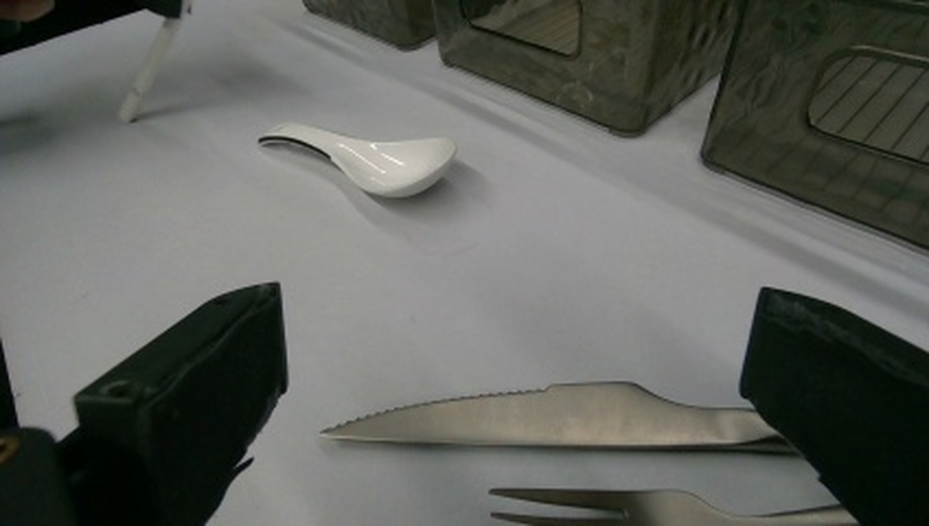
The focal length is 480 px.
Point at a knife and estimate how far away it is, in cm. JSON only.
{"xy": [605, 415], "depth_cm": 14.2}
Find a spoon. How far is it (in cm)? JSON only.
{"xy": [395, 169], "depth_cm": 21.8}
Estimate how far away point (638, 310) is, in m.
0.167
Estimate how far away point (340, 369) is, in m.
0.166
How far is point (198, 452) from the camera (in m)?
0.063
